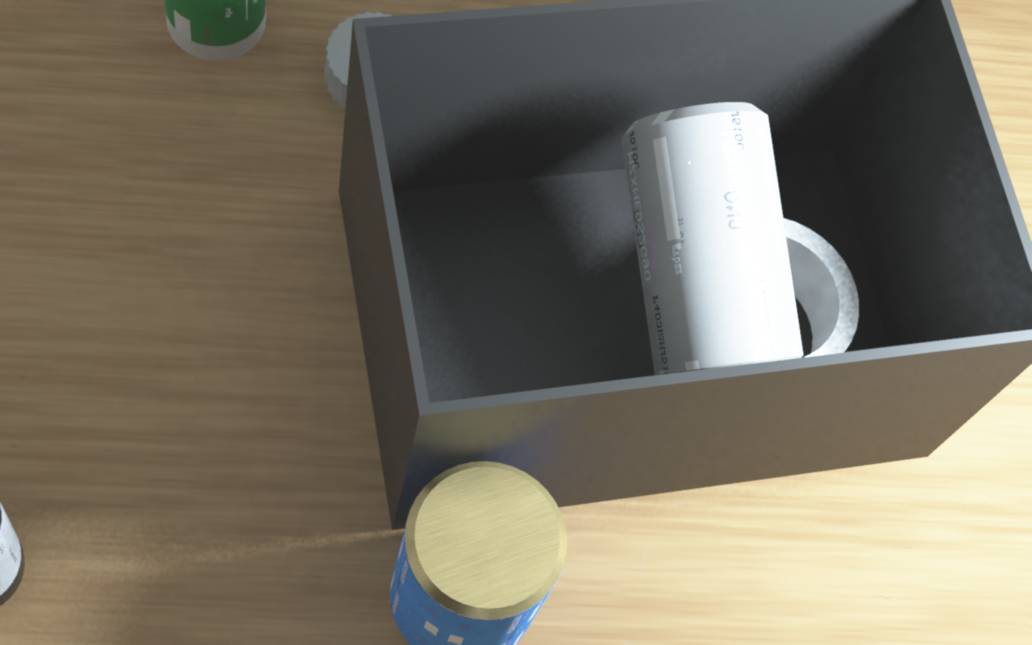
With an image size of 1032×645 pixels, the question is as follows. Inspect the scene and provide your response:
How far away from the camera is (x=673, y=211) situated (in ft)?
2.581

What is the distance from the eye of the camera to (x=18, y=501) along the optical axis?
0.821m

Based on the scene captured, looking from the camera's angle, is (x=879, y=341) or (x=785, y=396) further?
(x=879, y=341)

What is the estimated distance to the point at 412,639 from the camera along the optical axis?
80.4cm

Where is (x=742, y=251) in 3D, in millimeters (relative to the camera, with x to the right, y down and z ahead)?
(109, -34, 781)

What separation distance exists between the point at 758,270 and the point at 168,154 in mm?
344

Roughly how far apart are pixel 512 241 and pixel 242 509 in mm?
214

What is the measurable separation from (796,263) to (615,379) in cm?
12.1

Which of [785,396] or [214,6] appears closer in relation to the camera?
[785,396]

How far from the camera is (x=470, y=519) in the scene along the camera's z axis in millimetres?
735

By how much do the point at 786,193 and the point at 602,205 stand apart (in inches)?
4.37

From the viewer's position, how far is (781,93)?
896 mm

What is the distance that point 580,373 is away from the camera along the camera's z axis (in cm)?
88.9

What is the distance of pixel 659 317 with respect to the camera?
79.8 centimetres

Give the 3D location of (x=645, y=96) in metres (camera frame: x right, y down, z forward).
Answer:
(0.069, -0.121, 0.871)

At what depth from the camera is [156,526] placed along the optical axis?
826 millimetres
